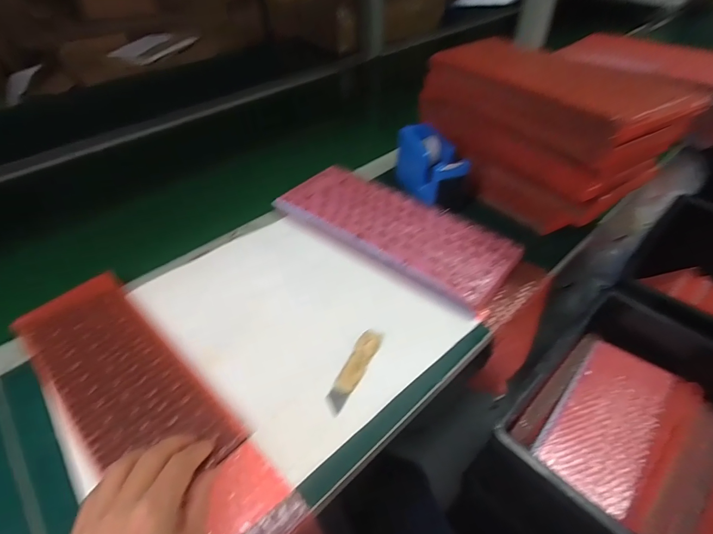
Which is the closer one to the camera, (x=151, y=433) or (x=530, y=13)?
(x=151, y=433)

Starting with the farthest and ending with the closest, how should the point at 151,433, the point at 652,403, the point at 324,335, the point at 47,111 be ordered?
1. the point at 47,111
2. the point at 652,403
3. the point at 324,335
4. the point at 151,433

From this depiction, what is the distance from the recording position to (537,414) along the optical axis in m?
0.670

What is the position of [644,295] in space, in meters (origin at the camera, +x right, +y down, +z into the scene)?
(0.548, 0.055, 0.739)

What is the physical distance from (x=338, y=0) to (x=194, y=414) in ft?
3.738

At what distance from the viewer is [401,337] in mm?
425

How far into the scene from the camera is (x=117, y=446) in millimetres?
308

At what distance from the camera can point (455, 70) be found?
49.1 centimetres

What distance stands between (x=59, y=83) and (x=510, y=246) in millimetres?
2469

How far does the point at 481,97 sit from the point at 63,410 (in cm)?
54.5

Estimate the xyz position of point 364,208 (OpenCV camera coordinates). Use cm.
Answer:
(1.0, -7.8, 52.2)

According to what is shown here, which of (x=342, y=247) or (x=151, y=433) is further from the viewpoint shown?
(x=342, y=247)

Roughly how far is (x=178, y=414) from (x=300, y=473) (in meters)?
0.118

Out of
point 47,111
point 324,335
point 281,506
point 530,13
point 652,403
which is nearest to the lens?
point 281,506

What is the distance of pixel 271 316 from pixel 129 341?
145 millimetres

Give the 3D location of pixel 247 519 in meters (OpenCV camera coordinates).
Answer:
(-0.080, 0.185, 0.274)

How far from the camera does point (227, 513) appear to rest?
11.03 inches

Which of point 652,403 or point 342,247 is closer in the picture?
point 342,247

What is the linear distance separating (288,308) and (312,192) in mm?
190

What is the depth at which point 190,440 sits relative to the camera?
29.8 centimetres

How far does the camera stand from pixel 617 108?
1.171ft

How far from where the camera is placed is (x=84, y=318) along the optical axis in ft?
1.339

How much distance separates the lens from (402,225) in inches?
19.33
